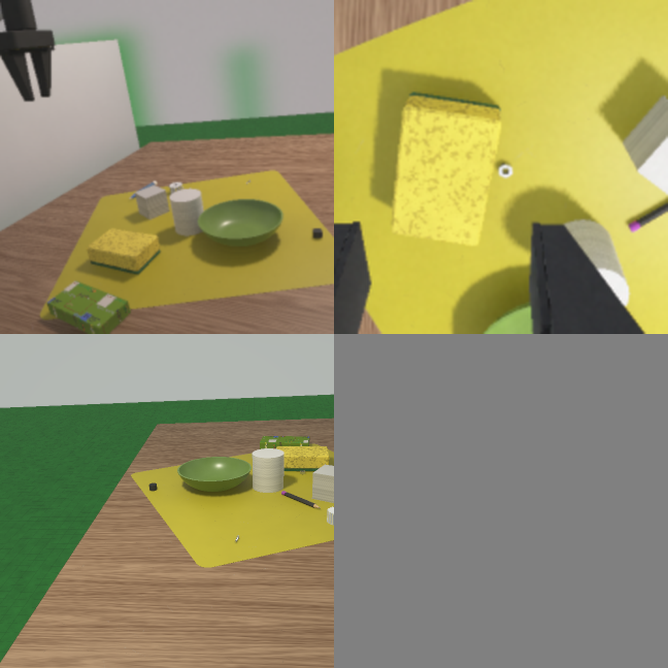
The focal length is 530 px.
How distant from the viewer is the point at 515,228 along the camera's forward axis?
1.430ft

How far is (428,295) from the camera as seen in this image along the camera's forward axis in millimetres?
467

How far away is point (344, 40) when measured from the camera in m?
0.364

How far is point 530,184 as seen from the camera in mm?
418

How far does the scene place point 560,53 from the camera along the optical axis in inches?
14.65

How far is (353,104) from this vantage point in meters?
0.386

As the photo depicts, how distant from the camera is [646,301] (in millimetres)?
476

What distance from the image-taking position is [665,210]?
1.390 ft

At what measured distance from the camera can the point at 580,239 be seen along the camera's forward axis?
40.9 centimetres

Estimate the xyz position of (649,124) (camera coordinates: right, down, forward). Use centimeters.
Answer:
(11.0, -3.1, 38.0)

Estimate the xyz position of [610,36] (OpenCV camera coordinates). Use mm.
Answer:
(79, -93, 367)
